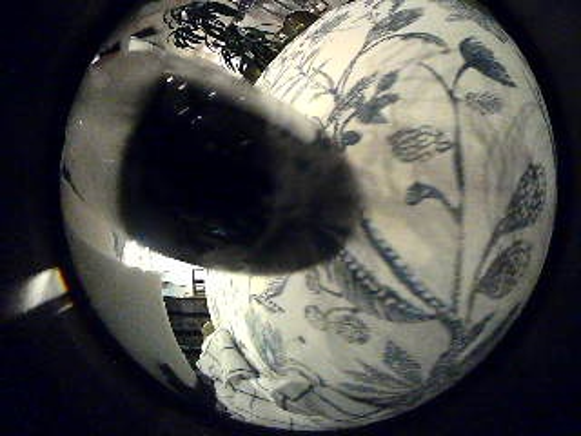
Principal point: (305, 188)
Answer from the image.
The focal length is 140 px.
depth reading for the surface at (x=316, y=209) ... 7cm
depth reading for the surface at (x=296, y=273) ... 7cm
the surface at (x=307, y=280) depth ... 6cm
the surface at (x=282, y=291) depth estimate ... 7cm
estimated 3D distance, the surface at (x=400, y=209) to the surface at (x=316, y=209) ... 4cm
